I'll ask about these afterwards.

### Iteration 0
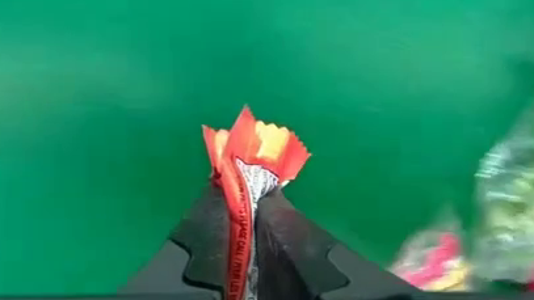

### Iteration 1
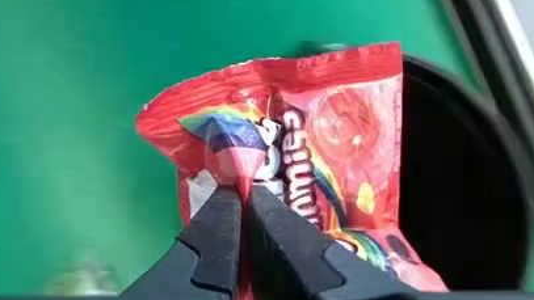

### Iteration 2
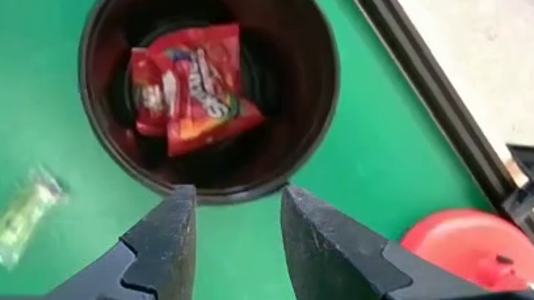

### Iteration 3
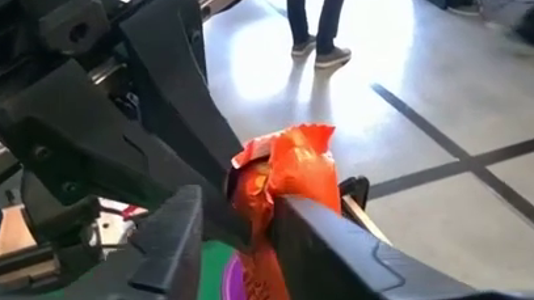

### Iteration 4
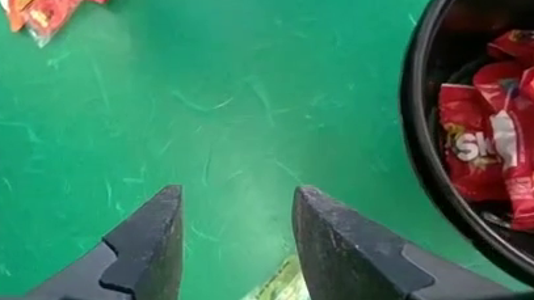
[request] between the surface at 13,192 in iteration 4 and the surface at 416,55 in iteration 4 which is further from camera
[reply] The surface at 13,192 in iteration 4
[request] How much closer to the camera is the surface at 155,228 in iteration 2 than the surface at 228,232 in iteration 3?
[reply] 3.8 cm
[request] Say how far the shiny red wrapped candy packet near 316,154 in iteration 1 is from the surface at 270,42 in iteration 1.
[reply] 19.2 cm
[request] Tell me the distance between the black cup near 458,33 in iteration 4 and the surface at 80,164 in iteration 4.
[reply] 27.5 cm
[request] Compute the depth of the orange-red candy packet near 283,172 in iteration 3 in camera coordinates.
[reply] 10.7 cm
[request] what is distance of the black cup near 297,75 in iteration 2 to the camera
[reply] 29.6 cm
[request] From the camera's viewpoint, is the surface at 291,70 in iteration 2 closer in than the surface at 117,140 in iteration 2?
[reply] No
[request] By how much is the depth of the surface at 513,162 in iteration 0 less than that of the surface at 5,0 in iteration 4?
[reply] 22.3 cm
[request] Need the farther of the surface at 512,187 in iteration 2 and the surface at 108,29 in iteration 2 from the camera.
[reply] The surface at 512,187 in iteration 2
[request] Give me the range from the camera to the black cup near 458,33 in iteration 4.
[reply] 22.6 cm
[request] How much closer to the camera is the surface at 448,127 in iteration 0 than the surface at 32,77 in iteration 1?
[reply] 13.1 cm
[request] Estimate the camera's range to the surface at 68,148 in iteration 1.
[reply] 26.3 cm
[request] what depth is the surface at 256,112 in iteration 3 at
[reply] 236.2 cm
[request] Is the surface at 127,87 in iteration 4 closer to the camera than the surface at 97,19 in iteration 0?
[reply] No
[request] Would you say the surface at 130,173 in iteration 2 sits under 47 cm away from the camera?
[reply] Yes
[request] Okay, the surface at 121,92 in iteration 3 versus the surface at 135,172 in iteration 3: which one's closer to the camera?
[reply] The surface at 135,172 in iteration 3
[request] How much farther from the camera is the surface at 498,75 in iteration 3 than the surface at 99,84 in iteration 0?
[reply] 254.4 cm
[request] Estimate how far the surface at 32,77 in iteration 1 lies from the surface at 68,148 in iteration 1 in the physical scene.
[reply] 5.2 cm
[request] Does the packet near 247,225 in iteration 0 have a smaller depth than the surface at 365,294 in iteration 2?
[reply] No
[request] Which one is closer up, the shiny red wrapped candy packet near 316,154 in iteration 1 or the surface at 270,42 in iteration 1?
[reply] The shiny red wrapped candy packet near 316,154 in iteration 1
